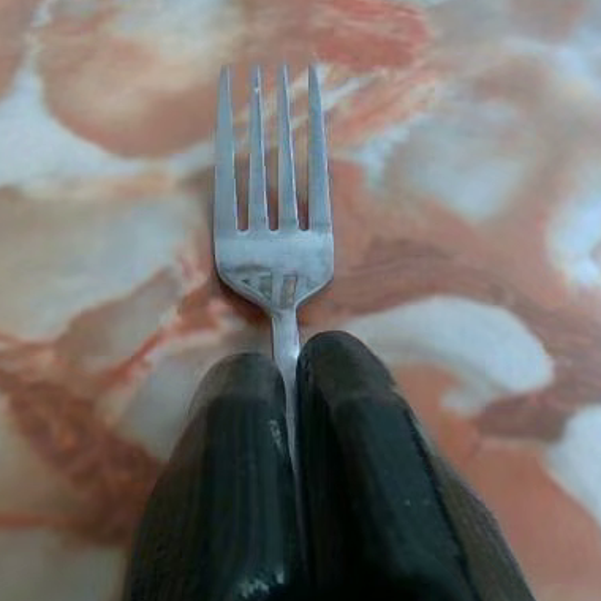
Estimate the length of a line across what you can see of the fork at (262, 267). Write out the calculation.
Physical size ≈ 2.3 cm
Opposite edges: (217, 267), (332, 267)
Size in pixels = 332 − 217 = 115 px
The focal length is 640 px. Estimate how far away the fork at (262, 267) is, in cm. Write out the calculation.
Distance from the camera = focal length × physical size / size in pixels = 640 × 2.3 / 115 = 12.8 cm
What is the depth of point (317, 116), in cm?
14.9
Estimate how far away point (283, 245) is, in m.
0.130
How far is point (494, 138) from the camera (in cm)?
15.0
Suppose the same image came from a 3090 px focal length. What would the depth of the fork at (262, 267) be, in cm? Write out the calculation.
Distance from the camera = focal length × physical size / size in pixels = 3090 × 2.3 / 115 = 61.8 cm
